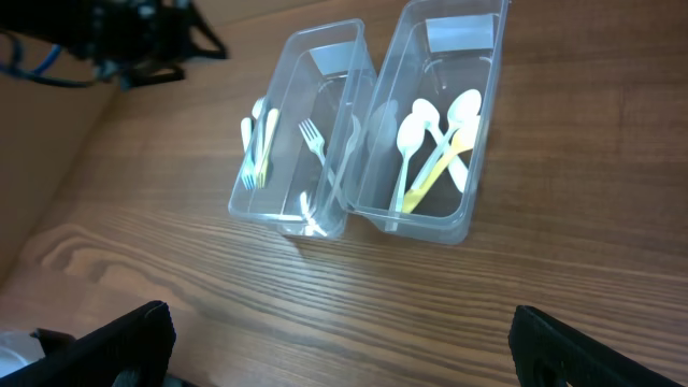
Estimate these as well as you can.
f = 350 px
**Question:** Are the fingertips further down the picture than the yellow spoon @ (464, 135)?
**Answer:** yes

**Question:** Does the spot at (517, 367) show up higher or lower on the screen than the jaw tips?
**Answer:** lower

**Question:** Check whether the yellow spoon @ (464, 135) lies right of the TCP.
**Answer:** yes

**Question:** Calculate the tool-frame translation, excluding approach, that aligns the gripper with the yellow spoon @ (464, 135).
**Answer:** 15.5 centimetres to the right / 4.7 centimetres down

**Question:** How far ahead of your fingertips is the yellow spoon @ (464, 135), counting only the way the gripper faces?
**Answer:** about 36.1 centimetres

